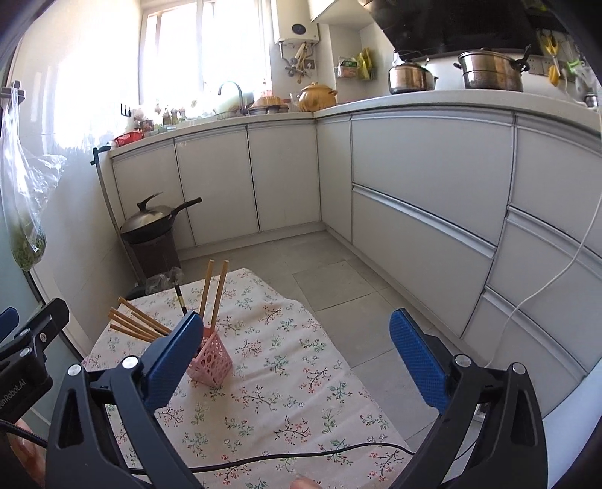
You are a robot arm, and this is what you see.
Q1. Hey, which is nearer the camera, point (342, 75) or point (418, 80)?
a: point (342, 75)
b: point (418, 80)
A1. b

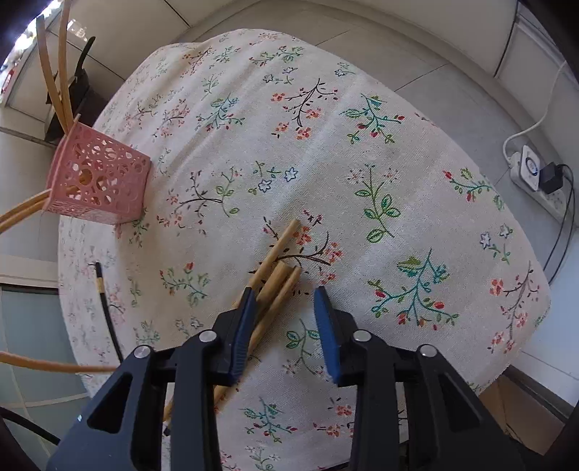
Q2. Hey, which is nearer the camera, point (224, 366) or point (240, 128)?
a: point (240, 128)
b: point (224, 366)
A2. b

